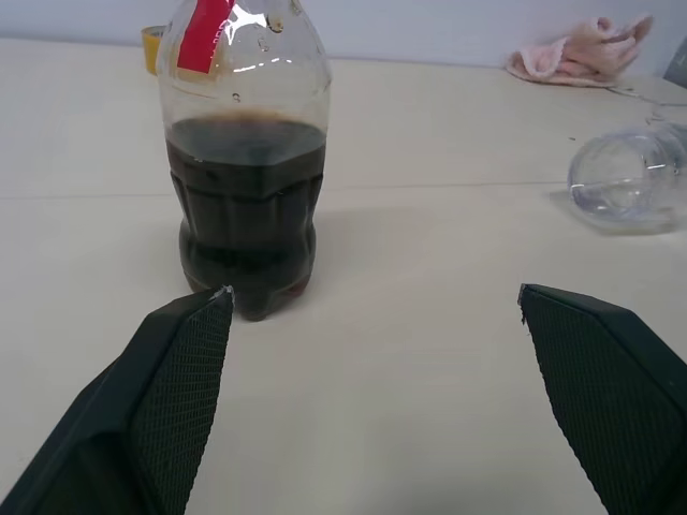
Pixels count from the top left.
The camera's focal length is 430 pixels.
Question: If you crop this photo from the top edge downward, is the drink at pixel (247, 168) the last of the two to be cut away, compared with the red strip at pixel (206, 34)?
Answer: yes

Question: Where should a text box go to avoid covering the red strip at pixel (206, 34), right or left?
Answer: right

